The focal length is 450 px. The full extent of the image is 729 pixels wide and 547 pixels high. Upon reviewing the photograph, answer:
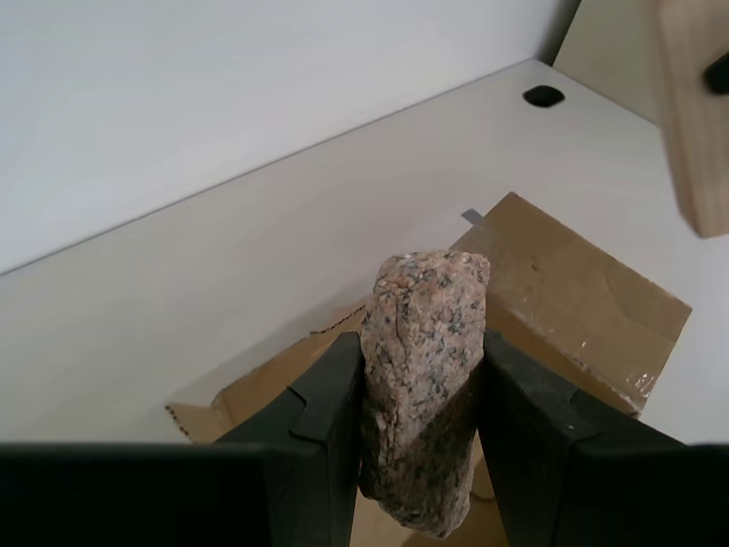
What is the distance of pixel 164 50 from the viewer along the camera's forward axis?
0.399m

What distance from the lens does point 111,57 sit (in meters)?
0.375

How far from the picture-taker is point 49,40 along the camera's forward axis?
0.340 meters

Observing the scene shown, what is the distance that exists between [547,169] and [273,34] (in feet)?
1.320

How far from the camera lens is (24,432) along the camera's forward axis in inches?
13.63

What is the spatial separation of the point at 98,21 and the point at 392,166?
1.162 ft

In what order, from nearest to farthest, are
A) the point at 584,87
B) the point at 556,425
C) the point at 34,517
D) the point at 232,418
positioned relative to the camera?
the point at 34,517
the point at 556,425
the point at 232,418
the point at 584,87

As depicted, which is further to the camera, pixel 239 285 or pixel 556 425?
pixel 239 285

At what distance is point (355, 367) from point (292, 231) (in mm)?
445

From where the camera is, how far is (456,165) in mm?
619

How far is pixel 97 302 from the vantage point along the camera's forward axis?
42.6 centimetres

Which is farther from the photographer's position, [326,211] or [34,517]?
[326,211]

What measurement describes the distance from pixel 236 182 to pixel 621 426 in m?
0.549

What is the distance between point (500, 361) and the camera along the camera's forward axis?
86mm

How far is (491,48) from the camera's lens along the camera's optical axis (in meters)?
0.743

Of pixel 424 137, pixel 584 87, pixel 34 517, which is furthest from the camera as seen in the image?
pixel 584 87

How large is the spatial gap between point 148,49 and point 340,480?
0.442 m

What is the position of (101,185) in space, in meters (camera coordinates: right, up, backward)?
(-0.273, 0.092, -0.442)

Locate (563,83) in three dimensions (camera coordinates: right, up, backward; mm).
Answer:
(340, 349, -802)

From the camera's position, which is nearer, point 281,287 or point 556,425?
point 556,425

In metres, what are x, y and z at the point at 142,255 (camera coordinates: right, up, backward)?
(-0.245, 0.022, -0.467)

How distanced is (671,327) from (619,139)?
1.652 feet

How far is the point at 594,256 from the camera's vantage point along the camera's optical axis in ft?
1.057
